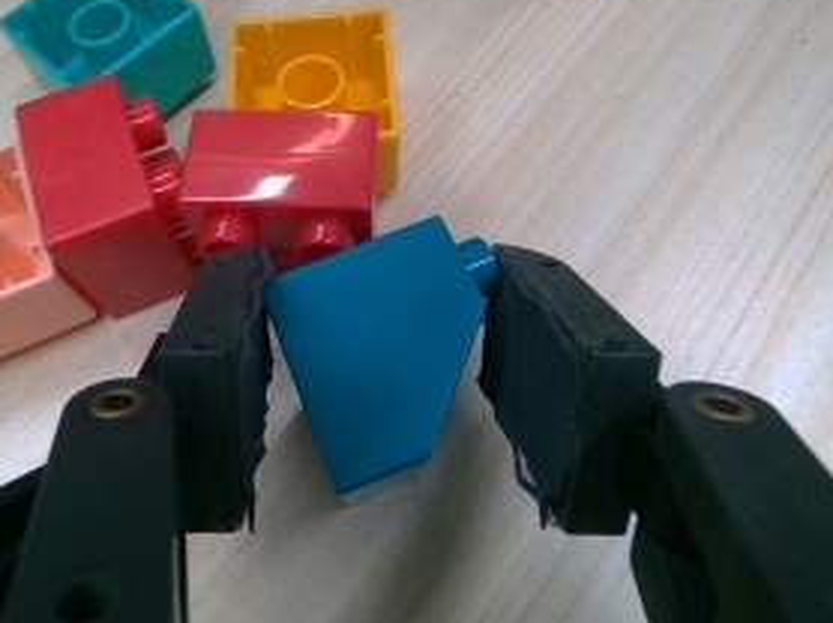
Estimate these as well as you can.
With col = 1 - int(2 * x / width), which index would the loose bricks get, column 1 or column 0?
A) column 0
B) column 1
B) column 1
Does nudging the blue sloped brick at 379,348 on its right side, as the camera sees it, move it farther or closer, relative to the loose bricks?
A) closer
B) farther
A) closer
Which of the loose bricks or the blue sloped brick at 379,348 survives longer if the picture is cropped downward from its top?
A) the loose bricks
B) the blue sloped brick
B) the blue sloped brick
